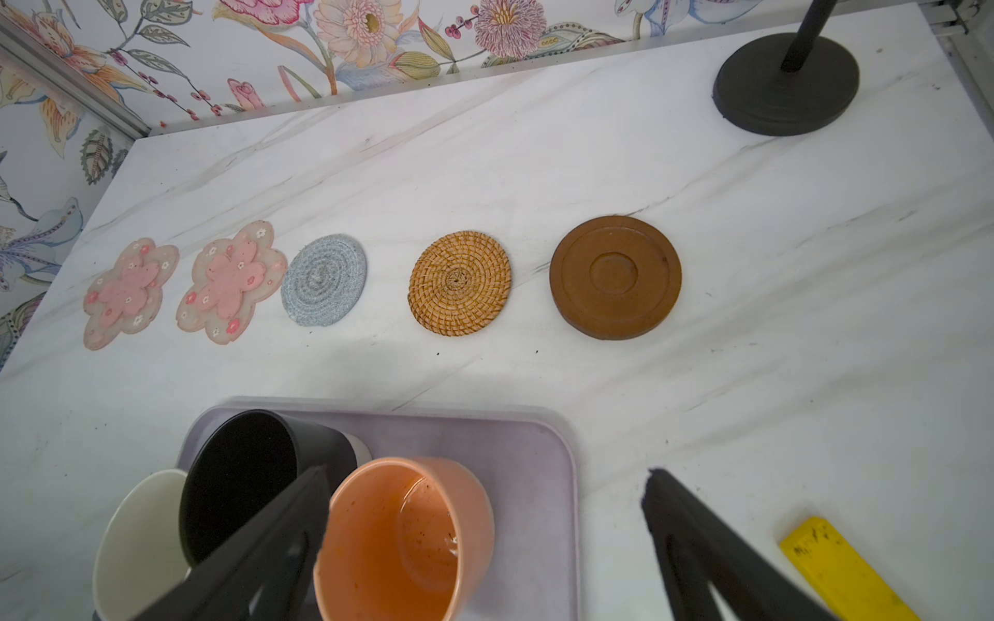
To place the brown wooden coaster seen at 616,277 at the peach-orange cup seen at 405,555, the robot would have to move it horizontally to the left in the image.
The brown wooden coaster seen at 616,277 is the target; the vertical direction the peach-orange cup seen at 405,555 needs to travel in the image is up.
